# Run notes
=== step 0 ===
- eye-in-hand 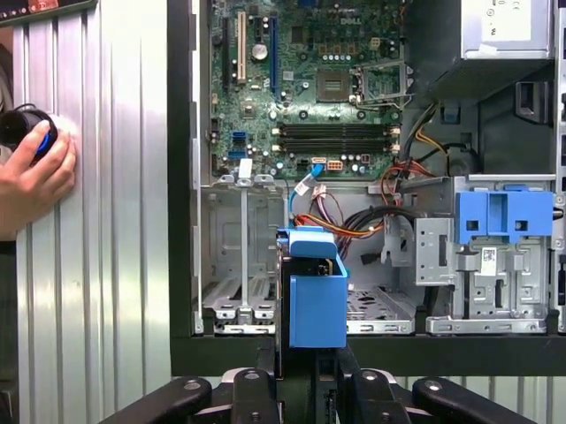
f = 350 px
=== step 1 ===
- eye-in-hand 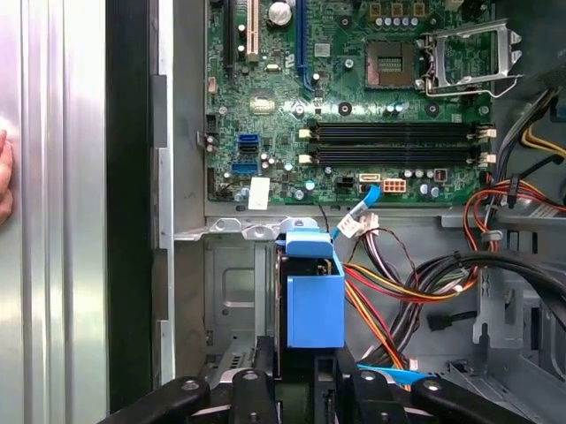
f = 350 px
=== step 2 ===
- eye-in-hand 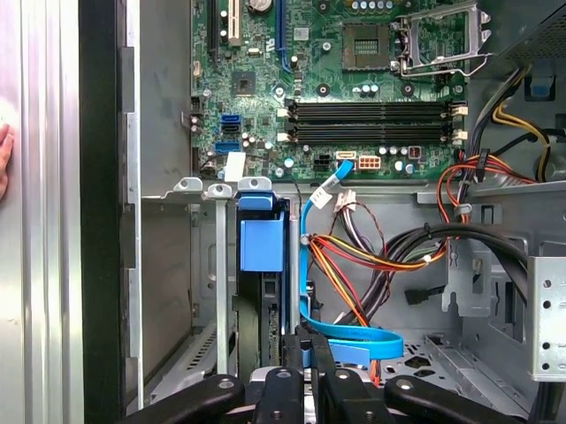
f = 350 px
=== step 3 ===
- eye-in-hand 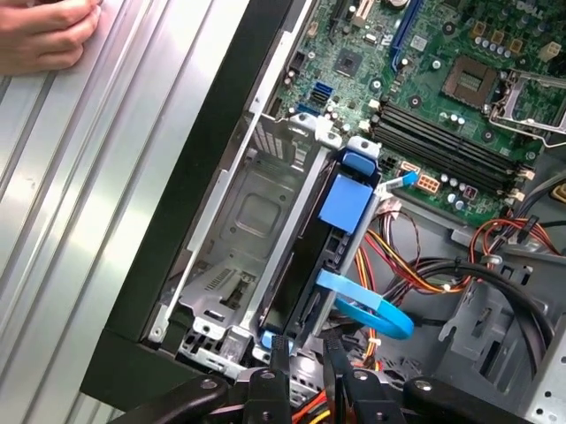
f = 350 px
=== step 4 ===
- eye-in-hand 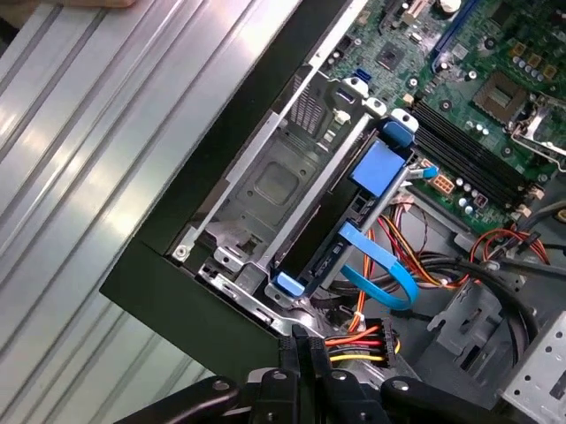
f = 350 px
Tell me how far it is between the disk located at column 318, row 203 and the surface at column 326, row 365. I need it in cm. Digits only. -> 10.3
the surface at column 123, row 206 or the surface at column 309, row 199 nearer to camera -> surface at column 309, row 199
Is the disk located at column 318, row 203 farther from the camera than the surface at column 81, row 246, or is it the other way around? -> surface at column 81, row 246
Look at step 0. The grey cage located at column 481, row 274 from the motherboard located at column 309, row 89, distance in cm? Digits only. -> 29.4
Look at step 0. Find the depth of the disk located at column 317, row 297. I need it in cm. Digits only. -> 11.6
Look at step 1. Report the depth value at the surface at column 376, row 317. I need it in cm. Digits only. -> 25.2
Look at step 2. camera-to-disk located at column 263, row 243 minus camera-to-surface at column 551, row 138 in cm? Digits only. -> -13.3
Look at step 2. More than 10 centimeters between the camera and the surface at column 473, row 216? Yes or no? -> Yes
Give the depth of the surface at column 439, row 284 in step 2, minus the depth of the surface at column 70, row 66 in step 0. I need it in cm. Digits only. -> -14.9
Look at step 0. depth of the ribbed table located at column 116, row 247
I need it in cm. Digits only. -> 47.8
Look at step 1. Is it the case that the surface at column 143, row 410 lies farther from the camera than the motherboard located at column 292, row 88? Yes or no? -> No
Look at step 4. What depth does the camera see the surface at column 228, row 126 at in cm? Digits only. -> 18.1
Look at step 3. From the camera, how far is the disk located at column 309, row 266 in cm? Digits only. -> 19.1
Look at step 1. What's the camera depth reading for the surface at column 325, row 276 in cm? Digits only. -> 12.1
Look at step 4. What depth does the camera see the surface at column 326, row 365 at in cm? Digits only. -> 12.1
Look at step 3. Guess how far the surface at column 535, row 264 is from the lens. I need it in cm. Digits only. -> 26.7
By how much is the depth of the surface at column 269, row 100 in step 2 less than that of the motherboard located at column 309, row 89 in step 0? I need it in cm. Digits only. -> 13.6
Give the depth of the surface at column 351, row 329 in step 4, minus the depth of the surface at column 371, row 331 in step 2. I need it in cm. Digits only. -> -3.6
